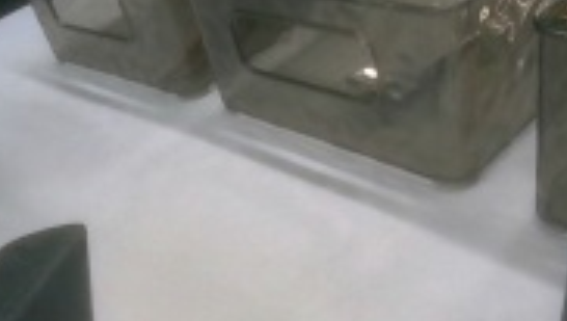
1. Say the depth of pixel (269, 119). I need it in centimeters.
about 33.6 centimeters
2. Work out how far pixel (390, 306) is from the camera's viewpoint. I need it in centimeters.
about 22.9 centimeters
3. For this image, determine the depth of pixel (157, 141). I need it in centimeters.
about 35.2 centimeters
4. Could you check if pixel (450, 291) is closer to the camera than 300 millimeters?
yes
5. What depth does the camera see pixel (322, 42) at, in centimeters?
about 29.7 centimeters
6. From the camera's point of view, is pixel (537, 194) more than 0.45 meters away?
no
